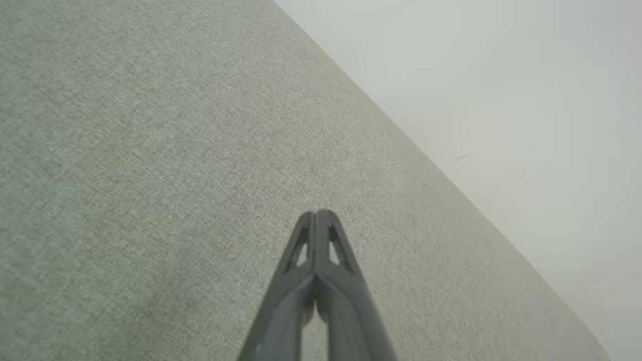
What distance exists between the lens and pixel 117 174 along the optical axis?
0.155m

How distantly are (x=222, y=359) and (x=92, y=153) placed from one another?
11.0cm

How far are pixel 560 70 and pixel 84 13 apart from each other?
2.081 ft

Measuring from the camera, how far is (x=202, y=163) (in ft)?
0.614

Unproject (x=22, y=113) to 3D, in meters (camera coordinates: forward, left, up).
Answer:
(0.143, 0.129, 0.029)

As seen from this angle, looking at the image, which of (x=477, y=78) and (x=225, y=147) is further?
(x=477, y=78)

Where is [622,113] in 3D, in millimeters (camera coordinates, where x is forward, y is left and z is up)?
(569, -498, 110)

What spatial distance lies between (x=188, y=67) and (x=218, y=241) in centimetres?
12.2

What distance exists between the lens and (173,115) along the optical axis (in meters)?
0.193

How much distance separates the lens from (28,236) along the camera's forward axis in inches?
4.78

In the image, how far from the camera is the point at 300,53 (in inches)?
14.25

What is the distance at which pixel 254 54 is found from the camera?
11.33 inches

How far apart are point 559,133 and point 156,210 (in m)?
0.671

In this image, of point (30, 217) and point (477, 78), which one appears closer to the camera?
point (30, 217)

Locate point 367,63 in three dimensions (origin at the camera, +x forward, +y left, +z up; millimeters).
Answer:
(605, -79, 198)

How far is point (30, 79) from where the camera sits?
0.154 meters

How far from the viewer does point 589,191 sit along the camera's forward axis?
64.3 cm

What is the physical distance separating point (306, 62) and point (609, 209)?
0.666m

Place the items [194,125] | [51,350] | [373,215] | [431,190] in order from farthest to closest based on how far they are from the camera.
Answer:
1. [431,190]
2. [373,215]
3. [194,125]
4. [51,350]

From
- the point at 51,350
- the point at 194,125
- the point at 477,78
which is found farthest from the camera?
the point at 477,78

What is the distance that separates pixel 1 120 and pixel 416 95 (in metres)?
0.580

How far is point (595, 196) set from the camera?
2.112ft
